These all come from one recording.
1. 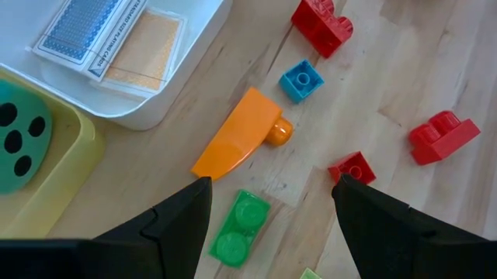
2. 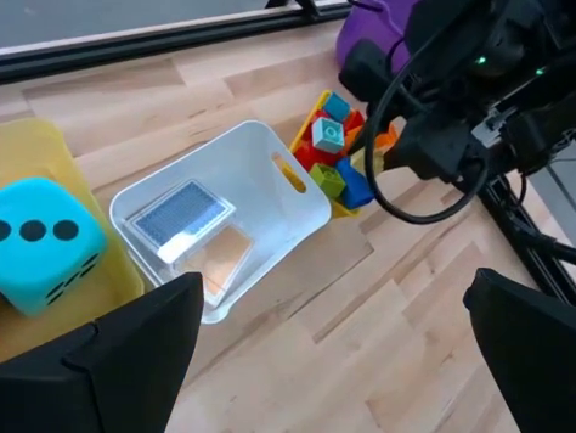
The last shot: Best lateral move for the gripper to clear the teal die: right.
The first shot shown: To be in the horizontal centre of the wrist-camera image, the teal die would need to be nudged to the right.
